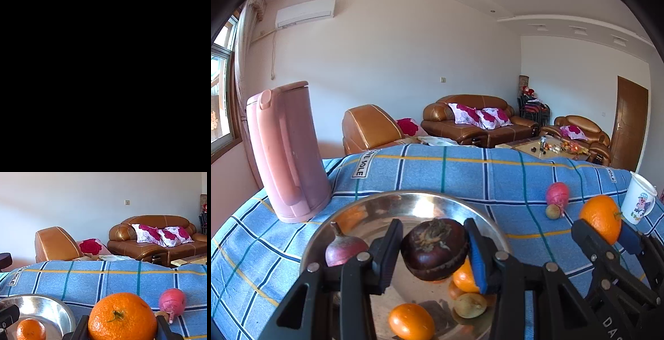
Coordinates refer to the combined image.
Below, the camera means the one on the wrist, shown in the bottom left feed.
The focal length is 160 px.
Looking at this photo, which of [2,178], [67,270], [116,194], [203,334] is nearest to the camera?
[203,334]

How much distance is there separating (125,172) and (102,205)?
31.93 inches

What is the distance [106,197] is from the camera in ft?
8.664

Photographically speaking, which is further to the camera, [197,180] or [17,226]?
[197,180]

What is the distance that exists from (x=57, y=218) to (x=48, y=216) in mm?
143

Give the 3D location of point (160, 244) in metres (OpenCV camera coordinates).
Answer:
(0.856, -0.187, 2.340)

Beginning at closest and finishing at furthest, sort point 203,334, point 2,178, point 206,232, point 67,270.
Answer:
point 203,334
point 67,270
point 2,178
point 206,232

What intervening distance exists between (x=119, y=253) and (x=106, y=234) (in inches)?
21.37

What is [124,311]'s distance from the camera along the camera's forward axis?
0.094m

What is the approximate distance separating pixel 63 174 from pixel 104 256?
1.553 metres

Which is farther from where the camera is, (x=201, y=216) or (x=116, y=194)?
(x=201, y=216)

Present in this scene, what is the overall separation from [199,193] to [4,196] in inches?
175.01

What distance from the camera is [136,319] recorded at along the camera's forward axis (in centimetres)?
9.0

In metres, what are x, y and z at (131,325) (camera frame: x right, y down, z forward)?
(0.016, 0.041, 0.088)

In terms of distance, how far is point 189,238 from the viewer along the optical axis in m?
2.733

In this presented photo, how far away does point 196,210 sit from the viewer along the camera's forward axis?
367.8 centimetres

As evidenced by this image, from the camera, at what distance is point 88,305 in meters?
0.311

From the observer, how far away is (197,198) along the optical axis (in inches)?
143.36

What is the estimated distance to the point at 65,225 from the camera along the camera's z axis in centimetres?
244.6

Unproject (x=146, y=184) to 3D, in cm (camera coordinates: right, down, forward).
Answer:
(81.0, -145.1, 292.0)

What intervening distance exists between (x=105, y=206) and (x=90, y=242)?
2.992ft

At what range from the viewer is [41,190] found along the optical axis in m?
2.169

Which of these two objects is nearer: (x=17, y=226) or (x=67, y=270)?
(x=67, y=270)
